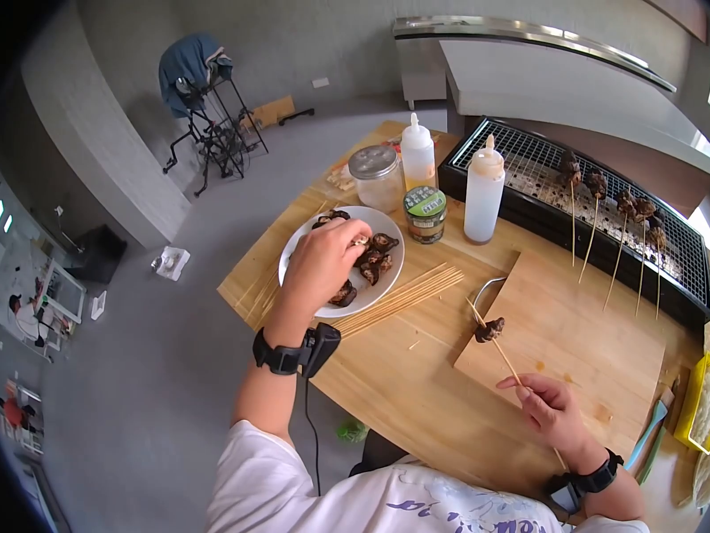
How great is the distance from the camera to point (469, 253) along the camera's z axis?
15.74 inches

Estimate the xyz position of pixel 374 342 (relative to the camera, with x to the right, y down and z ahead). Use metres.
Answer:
(0.026, 0.103, 0.360)

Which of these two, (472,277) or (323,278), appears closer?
(323,278)

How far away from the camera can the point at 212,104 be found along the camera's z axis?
1855mm

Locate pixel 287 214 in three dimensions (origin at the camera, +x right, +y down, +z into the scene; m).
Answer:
(-0.141, -0.108, 0.550)

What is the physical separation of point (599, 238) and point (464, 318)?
0.856ft

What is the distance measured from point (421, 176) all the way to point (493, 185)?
117 mm

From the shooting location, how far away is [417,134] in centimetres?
34.5

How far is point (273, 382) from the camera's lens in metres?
0.27

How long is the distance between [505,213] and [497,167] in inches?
7.07

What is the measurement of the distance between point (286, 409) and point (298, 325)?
0.423 feet

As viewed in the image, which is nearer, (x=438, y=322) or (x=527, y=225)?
(x=438, y=322)

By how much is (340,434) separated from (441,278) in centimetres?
65.5

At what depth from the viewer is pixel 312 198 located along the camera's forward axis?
1.804 ft

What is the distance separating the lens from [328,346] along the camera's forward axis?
0.30 metres

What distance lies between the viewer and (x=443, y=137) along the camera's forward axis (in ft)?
1.88

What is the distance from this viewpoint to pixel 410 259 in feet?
1.36

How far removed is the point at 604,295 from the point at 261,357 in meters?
0.47

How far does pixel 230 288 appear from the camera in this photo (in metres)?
0.48

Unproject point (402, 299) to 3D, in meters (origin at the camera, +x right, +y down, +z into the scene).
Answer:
(0.068, 0.047, 0.385)

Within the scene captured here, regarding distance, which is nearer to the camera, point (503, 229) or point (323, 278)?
point (323, 278)
